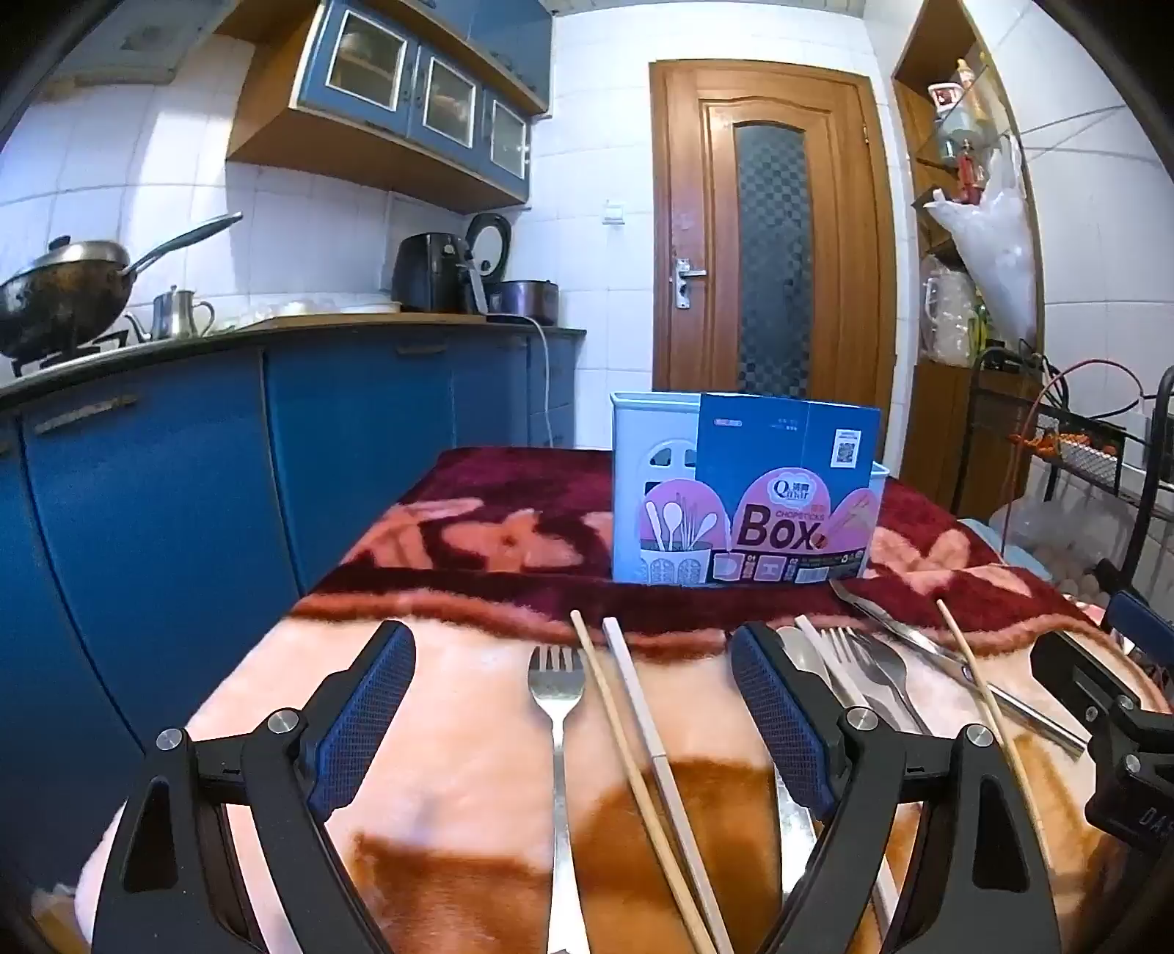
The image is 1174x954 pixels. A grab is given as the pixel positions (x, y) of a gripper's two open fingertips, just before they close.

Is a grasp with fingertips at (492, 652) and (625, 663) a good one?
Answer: No

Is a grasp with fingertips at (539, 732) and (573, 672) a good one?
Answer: No

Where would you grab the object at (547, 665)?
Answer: [[503, 694], [608, 694]]

